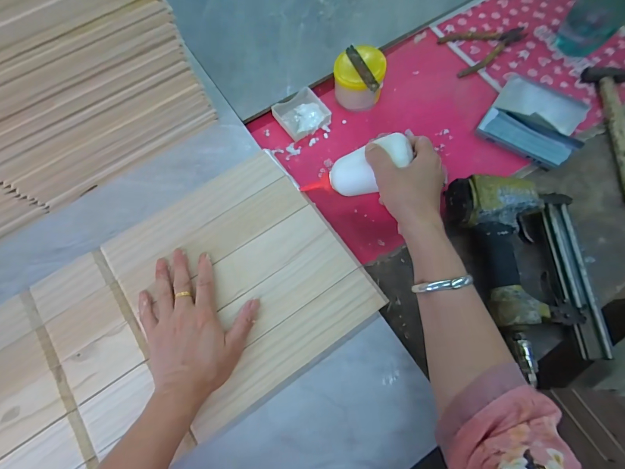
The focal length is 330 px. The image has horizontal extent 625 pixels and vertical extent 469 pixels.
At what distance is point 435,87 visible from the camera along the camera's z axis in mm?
563

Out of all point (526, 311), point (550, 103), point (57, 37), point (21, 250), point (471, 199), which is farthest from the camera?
point (550, 103)

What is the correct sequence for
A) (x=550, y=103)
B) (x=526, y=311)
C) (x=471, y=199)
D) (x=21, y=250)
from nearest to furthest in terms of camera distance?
(x=526, y=311) → (x=471, y=199) → (x=21, y=250) → (x=550, y=103)

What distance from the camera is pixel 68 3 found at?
0.301m

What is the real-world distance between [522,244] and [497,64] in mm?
342

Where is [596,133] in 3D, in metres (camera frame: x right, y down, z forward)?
(0.448, -0.159, 0.516)

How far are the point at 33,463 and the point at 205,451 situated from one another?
19.0 cm

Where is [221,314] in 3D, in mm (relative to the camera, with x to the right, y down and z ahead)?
(-113, 99, 407)

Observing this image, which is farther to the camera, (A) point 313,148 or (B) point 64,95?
(A) point 313,148

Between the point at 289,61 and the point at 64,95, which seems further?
the point at 289,61

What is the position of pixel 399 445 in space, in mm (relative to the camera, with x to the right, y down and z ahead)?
(96, 234, 363)

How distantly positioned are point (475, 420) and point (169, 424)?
0.907 feet

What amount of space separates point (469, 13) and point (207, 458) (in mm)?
821

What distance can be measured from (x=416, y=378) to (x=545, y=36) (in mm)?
636

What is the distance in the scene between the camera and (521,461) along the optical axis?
228mm

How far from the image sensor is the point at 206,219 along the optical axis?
0.459m

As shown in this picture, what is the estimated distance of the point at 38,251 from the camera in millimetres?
454

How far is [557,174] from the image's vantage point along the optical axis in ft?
1.608

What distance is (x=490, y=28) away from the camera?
60.0 cm

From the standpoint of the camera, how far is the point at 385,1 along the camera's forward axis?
610mm

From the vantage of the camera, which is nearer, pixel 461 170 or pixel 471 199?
pixel 471 199

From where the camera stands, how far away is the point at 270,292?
41.9 centimetres

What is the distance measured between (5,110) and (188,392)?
35.4 cm
